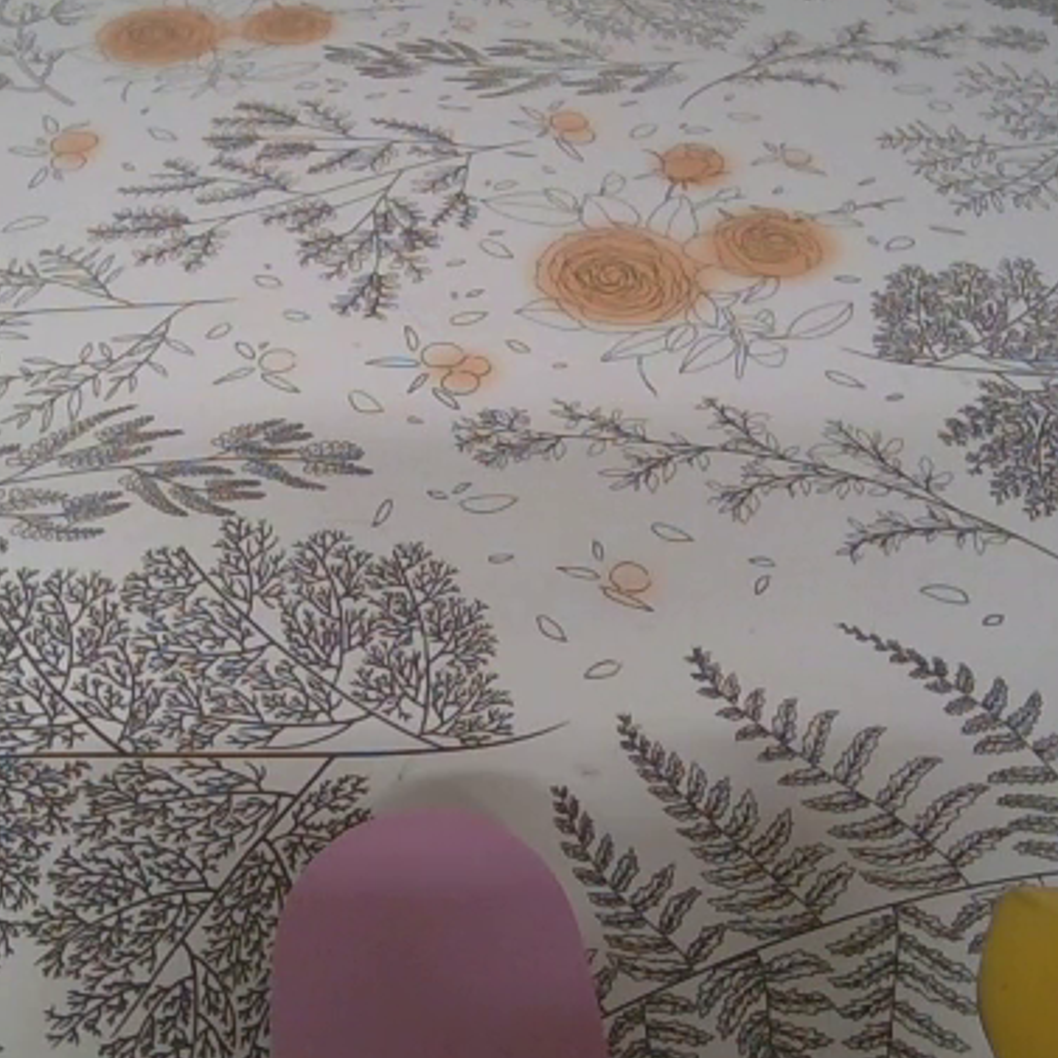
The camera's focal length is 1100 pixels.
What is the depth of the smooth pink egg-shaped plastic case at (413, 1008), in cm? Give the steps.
Physical size ≈ 3.9 cm
Edge pixels: (273, 1008), (596, 1008)
Size in the image = 596 − 273 = 323 px
Distance = focal length × physical size ÷ size in the image = 1100 × 3.9 ÷ 323 = 13.3 cm
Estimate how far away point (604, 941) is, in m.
0.163
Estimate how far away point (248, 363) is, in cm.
24.6
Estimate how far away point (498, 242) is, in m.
0.276
